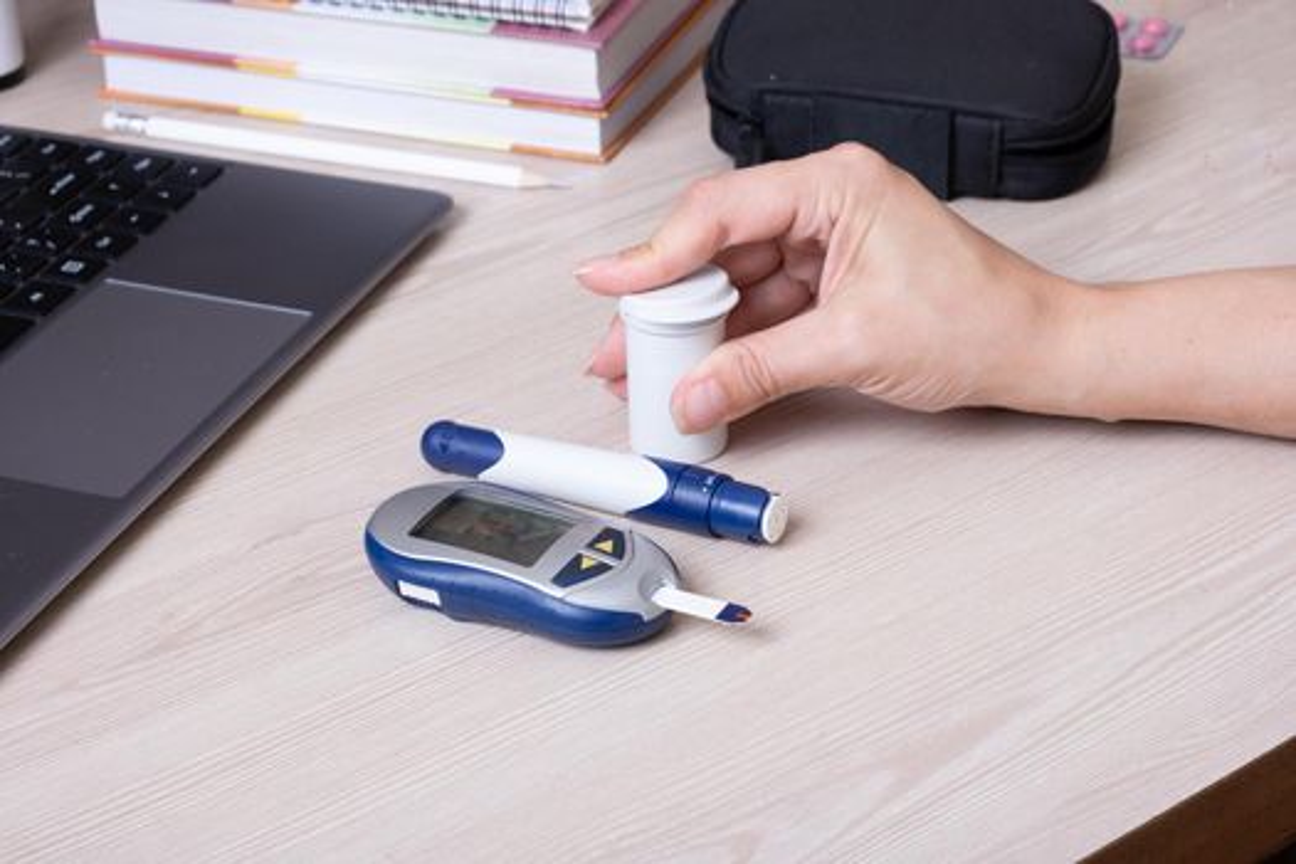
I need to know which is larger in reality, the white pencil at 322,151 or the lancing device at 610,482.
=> the white pencil
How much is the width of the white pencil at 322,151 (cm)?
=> 0.7 cm
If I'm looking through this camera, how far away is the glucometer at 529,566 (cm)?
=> 80.5 cm
